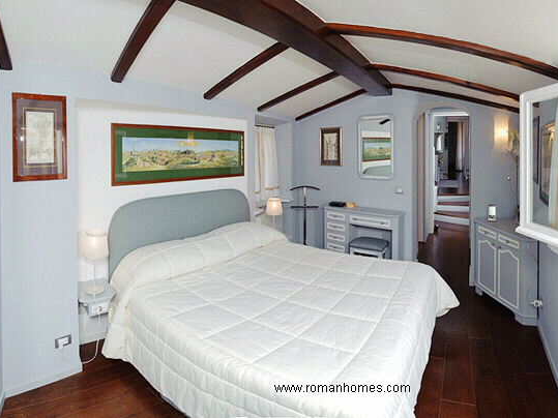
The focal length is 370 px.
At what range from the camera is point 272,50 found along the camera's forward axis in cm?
282

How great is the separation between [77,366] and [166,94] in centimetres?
224

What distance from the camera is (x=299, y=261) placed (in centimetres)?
328

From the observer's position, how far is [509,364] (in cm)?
264

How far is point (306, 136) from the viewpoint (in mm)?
5460

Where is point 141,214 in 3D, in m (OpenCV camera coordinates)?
(-1.19, 0.05, 3.30)

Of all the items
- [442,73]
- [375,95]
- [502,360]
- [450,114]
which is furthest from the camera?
[450,114]

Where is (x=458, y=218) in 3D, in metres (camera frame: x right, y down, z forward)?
(3.90, 0.21, 7.92)

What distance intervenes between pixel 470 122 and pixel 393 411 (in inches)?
150

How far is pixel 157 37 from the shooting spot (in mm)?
2481

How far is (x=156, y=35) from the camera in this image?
245 centimetres

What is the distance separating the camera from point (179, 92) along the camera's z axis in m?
3.37

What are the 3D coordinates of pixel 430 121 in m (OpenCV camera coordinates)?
(2.68, -1.55, 6.49)

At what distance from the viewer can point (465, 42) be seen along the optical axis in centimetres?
228

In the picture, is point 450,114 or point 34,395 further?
point 450,114

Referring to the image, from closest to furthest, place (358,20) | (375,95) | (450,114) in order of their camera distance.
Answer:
(358,20), (375,95), (450,114)

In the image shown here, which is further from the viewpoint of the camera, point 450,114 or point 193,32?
point 450,114

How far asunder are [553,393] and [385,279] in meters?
1.23

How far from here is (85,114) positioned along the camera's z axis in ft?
10.1

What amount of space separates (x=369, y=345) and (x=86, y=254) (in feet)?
7.22

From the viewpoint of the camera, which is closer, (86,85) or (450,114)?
(86,85)

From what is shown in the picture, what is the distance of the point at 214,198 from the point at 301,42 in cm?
196

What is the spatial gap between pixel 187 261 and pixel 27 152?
4.25 ft
